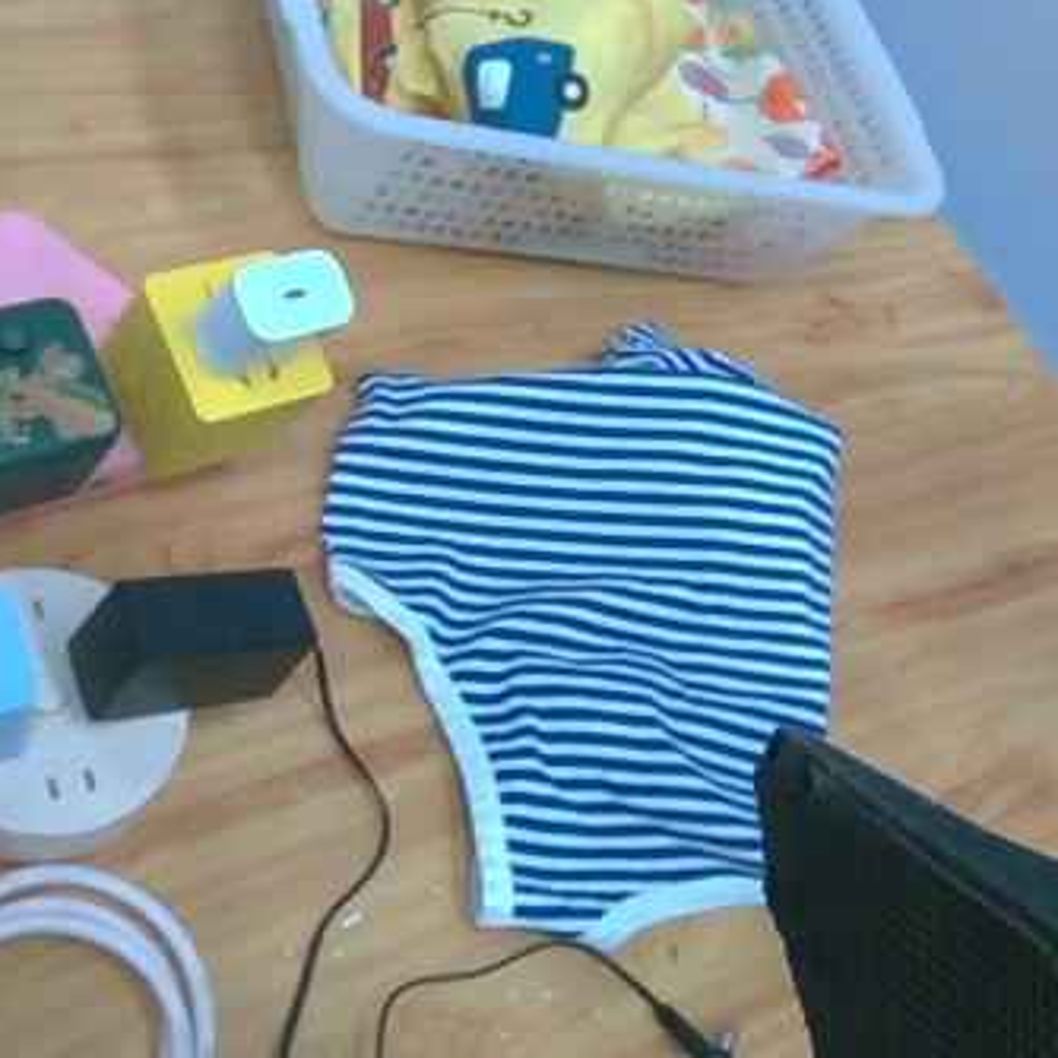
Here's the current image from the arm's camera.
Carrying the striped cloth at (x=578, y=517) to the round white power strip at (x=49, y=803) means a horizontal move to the left in the frame.
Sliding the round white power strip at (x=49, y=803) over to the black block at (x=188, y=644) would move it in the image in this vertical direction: up.
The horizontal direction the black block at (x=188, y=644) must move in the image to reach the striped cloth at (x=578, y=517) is right.
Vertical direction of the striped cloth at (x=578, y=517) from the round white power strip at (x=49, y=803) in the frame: up
